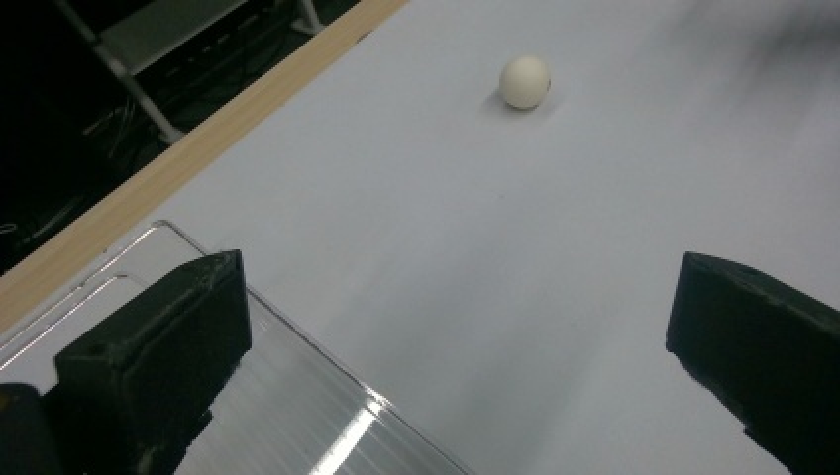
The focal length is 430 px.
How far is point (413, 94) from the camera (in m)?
0.400
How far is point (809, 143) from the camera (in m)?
0.288
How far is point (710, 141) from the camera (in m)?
0.304
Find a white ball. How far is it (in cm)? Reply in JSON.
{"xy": [525, 76], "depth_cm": 32.8}
